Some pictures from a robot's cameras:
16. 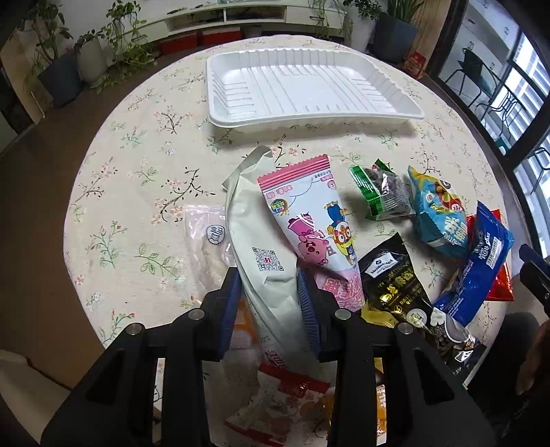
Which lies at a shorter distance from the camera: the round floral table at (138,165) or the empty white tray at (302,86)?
round floral table
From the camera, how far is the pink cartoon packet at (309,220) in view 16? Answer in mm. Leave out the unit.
130
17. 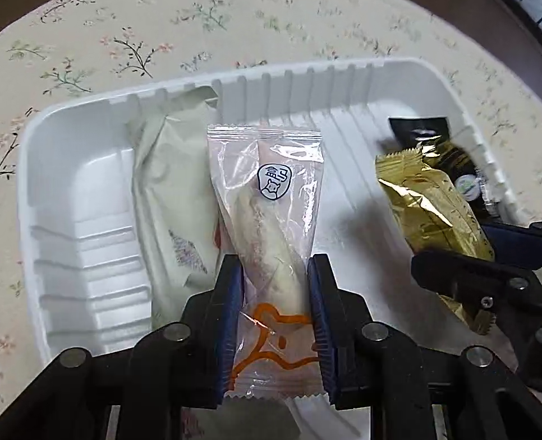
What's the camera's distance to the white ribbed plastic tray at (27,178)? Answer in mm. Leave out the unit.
147
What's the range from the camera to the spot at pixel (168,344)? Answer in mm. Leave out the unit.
76
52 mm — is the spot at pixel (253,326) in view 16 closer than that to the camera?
Nope
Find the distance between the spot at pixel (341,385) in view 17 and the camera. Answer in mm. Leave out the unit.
69
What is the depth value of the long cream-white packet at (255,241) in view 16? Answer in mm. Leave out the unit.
134
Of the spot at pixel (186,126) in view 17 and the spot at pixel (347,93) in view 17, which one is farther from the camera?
spot at pixel (347,93) in view 17
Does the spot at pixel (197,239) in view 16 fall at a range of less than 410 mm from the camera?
Yep
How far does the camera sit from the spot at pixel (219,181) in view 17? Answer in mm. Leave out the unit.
137
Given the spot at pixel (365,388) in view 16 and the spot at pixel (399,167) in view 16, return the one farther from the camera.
spot at pixel (399,167) in view 16
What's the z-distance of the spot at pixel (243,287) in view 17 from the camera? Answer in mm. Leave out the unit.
119
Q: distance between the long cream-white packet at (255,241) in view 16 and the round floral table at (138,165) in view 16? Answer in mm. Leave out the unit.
167
